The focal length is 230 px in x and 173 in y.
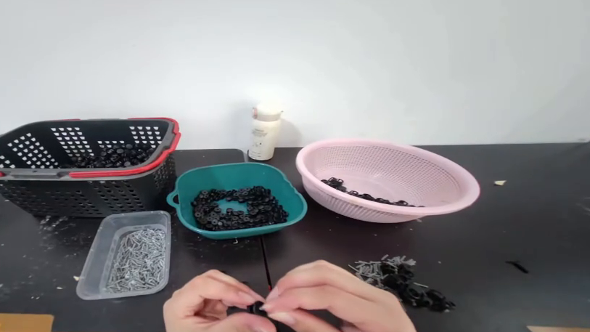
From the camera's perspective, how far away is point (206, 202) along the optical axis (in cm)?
44.8

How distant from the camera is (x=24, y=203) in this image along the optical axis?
0.286m

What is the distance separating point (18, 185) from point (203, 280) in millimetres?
401

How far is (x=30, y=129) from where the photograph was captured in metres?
0.355

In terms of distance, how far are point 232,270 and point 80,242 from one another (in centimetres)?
29.1

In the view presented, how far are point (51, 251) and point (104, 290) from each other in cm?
16.7

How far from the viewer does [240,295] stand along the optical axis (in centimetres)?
15.4

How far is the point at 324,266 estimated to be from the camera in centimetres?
18.3

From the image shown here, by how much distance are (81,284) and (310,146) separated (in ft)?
1.734

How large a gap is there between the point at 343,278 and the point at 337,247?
0.354 m

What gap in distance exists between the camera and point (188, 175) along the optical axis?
440 millimetres

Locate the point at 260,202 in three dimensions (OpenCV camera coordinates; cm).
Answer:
(-6.5, 9.6, 45.8)

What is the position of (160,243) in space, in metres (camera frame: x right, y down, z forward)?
(-0.215, 0.173, 0.328)

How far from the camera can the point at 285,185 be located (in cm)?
45.5

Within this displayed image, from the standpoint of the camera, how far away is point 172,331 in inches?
5.62

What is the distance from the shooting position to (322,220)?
0.498 m

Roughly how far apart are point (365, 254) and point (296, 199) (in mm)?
235

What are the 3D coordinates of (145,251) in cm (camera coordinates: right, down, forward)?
(-23.9, 18.8, 31.5)
